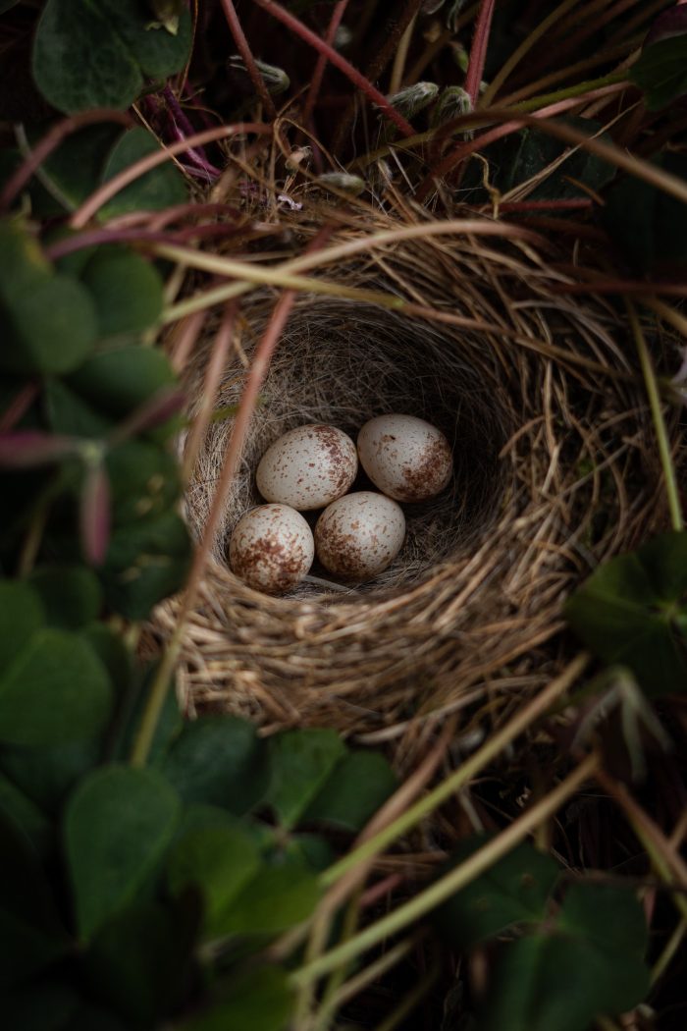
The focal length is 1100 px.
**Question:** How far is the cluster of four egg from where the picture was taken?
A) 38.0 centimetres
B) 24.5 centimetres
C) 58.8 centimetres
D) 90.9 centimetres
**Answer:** B) 24.5 centimetres

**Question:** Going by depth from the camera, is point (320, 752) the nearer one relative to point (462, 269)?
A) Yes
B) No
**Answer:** A) Yes

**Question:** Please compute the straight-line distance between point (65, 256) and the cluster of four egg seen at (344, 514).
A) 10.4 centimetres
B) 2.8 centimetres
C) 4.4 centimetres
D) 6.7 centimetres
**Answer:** A) 10.4 centimetres

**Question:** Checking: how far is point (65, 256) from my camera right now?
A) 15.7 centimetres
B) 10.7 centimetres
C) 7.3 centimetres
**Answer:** A) 15.7 centimetres

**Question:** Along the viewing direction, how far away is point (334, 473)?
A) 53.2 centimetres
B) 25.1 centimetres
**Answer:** B) 25.1 centimetres

